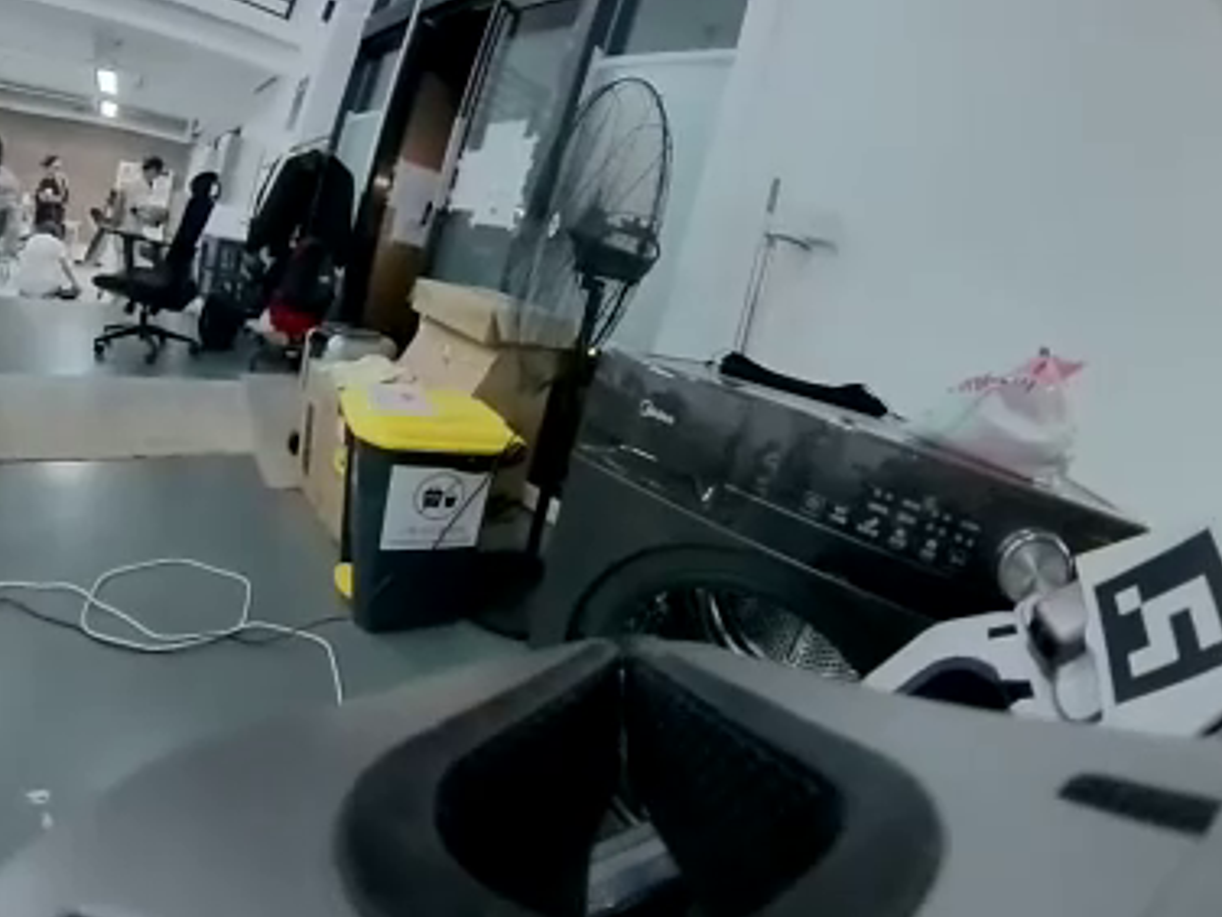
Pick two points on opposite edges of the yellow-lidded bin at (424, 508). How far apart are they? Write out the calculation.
Physical size ≈ 30.8 cm
Edges: (346, 505), (482, 505)
Size in the image = 482 - 346 = 136 px
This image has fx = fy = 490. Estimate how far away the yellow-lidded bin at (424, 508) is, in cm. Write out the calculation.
Depth = focal length × physical size / size in the image = 490 × 30.8 / 136 = 111.0 cm
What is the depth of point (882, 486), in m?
0.396
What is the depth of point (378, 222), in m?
2.958
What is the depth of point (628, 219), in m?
1.184
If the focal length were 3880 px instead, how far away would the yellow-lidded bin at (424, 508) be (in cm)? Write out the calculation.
Depth = focal length × physical size / size in the image = 3880 × 30.8 / 136 = 878.7 cm
